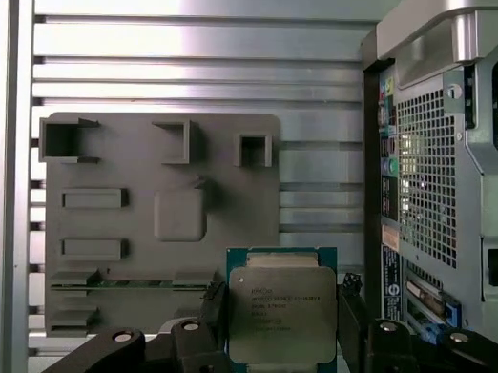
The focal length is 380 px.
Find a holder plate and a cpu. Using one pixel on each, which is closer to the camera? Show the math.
Holder plate: at (160, 201), depth ≈ 21.7 cm
Cpu: at (283, 314), depth ≈ 14.9 cm
Comparison: 14.9 < 21.7
Closer to the camera: cpu
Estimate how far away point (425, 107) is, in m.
0.266
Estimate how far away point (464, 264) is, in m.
0.215
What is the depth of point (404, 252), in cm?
29.8
